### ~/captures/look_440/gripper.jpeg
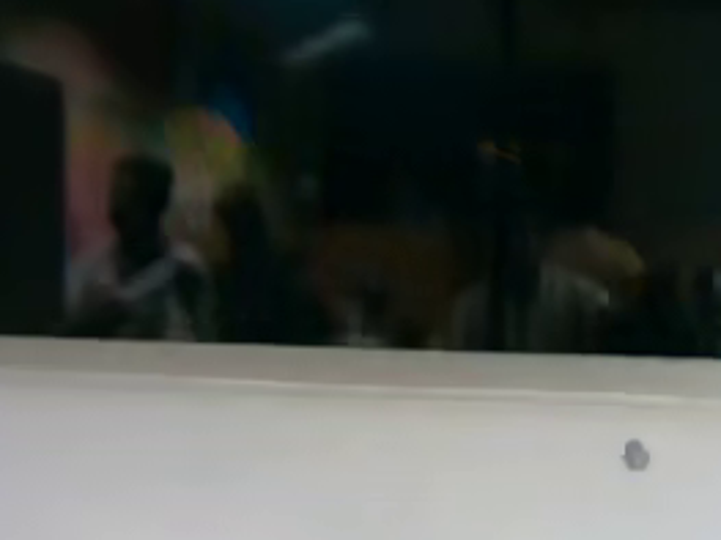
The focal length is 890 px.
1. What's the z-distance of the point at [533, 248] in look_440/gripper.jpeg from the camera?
609 mm
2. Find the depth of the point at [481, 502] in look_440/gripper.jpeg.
612 mm
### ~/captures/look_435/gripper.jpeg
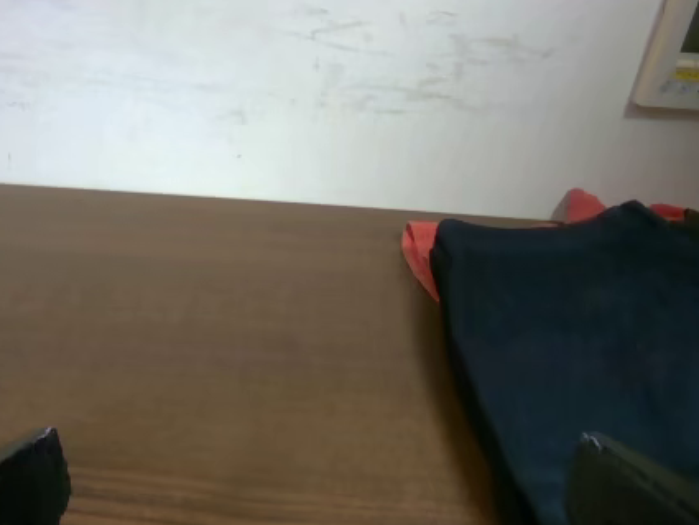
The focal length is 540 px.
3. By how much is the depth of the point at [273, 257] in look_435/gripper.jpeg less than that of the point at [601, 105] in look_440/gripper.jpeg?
80 mm
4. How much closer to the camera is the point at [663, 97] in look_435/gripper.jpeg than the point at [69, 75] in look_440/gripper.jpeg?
108 mm
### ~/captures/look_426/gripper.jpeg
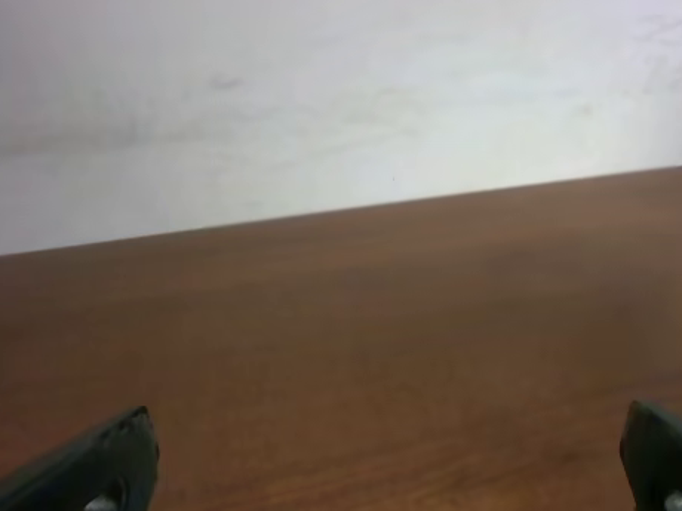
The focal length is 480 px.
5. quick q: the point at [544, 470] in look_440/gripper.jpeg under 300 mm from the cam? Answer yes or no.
No
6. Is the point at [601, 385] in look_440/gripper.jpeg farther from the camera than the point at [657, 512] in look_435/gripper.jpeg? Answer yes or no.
Yes
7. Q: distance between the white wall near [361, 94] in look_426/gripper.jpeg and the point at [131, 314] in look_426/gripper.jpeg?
354 mm
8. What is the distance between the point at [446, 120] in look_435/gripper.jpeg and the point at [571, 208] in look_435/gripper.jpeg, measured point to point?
191 mm
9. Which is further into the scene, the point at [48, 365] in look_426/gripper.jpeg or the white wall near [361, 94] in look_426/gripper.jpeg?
The white wall near [361, 94] in look_426/gripper.jpeg
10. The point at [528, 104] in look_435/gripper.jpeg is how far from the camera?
609 mm
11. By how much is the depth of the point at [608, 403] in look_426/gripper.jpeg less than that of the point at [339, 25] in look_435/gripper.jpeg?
246 mm
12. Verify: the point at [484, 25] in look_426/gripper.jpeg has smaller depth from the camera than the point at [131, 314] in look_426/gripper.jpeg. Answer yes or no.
No
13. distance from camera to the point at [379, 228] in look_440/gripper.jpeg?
643 mm
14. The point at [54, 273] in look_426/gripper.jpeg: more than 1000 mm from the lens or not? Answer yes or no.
No
